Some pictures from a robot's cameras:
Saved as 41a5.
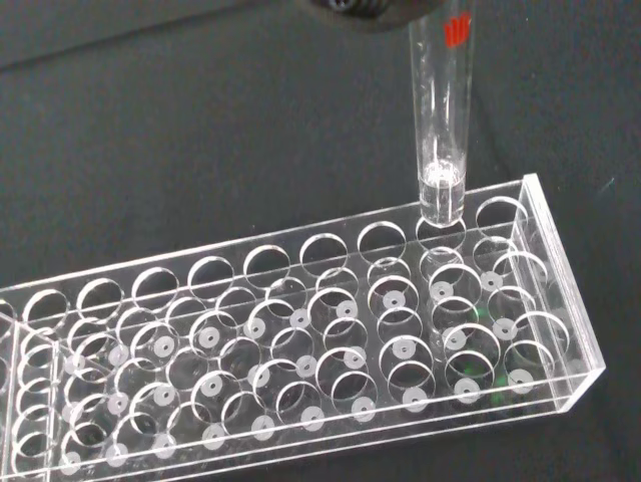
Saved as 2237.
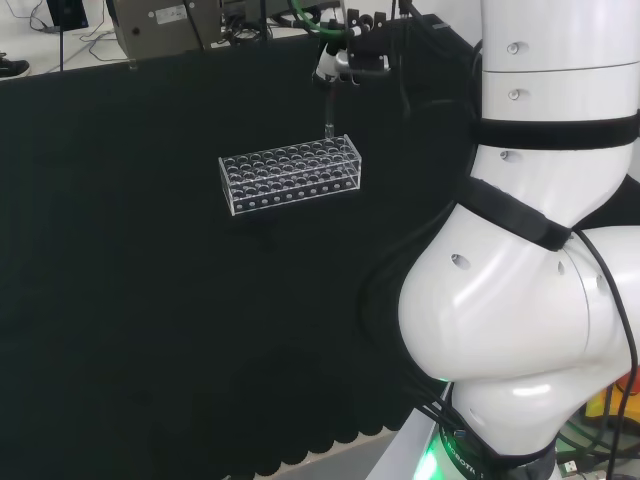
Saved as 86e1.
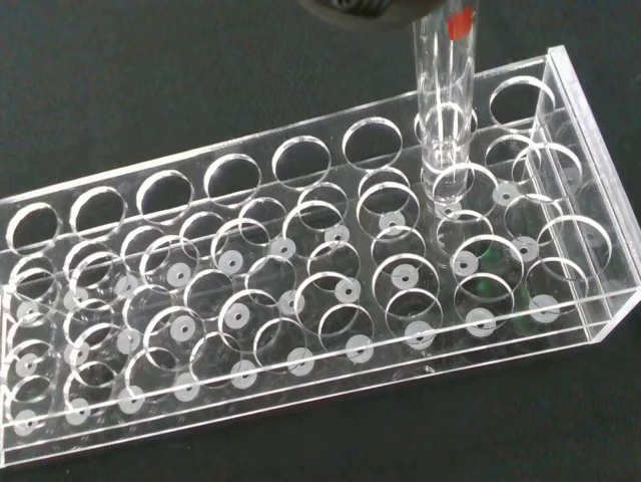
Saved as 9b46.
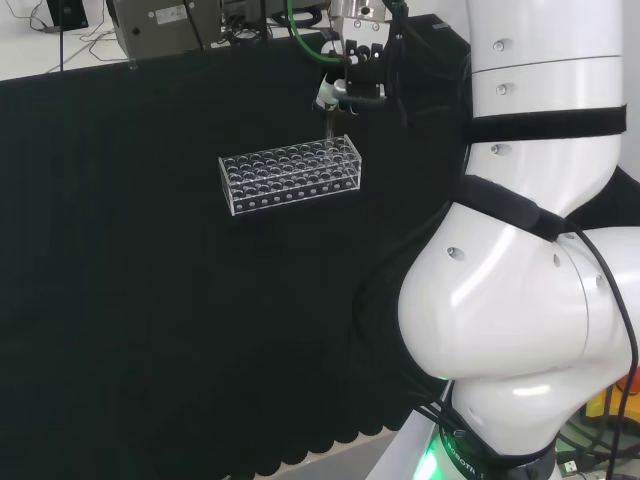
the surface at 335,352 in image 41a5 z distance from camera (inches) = 11.6
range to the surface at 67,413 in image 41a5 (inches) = 12.0
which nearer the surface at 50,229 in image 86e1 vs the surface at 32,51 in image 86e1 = surface at 50,229 in image 86e1
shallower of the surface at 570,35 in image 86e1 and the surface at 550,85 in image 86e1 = surface at 550,85 in image 86e1
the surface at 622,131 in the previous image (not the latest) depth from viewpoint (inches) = 10.1
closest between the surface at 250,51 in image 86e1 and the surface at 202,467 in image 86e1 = surface at 202,467 in image 86e1
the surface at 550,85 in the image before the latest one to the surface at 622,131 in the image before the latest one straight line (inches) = 3.1
